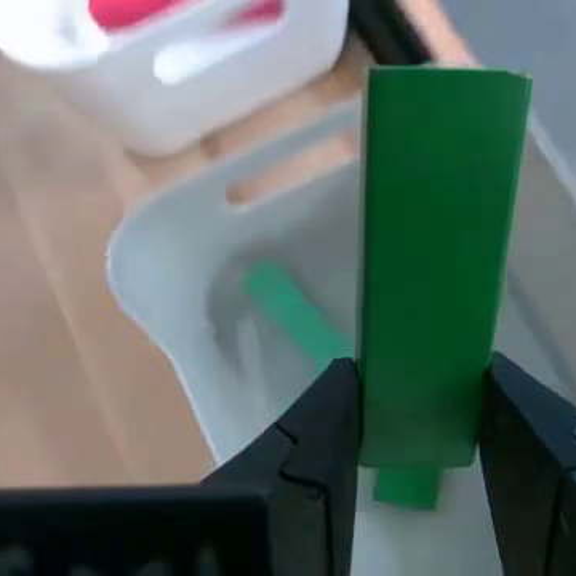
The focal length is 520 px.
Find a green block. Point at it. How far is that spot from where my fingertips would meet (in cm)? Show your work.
Where the fingertips would meet: pixel (414, 376), depth ≈ 10.9 cm
Green block: pixel (447, 114), depth ≈ 8.0 cm
Ahead = object depth − fingertip depth = 8.0 − 10.9 = -2.9 cm
Right of the fingertips ≈ 0.2 cm
Down from the fingertips ≈ -4.5 cm
Total distance = √(ahead² + right² + down²) = √((-2.9)² + 0.2² + (-4.5)²) = 5.4 cm
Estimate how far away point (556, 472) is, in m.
0.06
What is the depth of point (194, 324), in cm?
21.7
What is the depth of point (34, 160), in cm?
24.9
